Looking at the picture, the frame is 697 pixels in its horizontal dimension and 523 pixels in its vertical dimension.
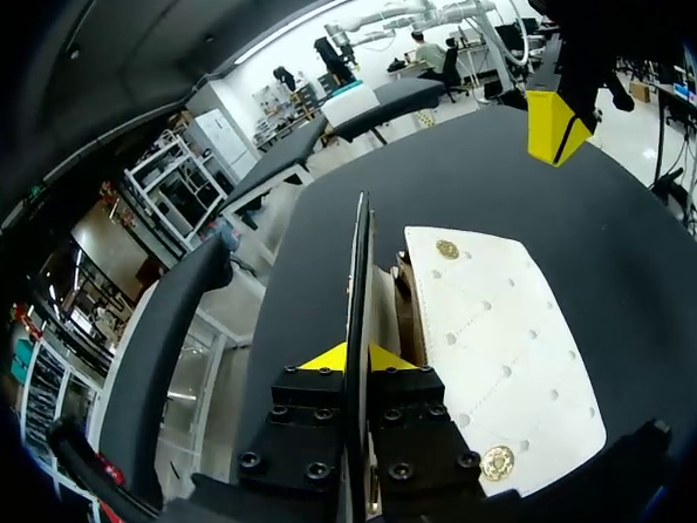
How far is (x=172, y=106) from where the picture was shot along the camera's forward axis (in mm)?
3382

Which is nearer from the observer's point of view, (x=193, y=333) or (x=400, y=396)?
(x=400, y=396)

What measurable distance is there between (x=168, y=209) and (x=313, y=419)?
329.2 cm

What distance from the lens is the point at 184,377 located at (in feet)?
5.230

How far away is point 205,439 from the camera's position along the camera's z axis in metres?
1.165

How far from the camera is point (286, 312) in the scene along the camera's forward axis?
1.280ft

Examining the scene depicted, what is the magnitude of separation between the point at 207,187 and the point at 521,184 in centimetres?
412.1

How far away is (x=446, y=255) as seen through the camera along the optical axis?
6.68 inches

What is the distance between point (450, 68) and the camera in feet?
8.667

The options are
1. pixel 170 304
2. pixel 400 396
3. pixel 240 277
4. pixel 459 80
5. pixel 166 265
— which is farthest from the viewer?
pixel 459 80

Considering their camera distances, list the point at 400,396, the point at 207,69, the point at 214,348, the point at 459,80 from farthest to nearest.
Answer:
the point at 207,69 > the point at 459,80 > the point at 214,348 > the point at 400,396

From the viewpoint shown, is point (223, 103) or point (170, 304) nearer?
point (170, 304)

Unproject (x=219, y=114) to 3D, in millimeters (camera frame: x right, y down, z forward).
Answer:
(-2665, -2980, 3918)

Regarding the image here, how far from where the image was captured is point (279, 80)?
3.755 m

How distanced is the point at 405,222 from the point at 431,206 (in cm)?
5.0

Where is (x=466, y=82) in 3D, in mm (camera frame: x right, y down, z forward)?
(2039, -3124, 3132)

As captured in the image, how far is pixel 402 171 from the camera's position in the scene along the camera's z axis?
1.687ft

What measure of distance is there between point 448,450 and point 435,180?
1.482 ft

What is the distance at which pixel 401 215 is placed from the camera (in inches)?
16.06

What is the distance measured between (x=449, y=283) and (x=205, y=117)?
5.137 m

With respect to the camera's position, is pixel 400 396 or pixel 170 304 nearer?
pixel 400 396

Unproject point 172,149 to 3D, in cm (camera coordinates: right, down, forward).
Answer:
(-284.5, -177.4, 294.6)

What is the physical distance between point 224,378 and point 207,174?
10.415 ft
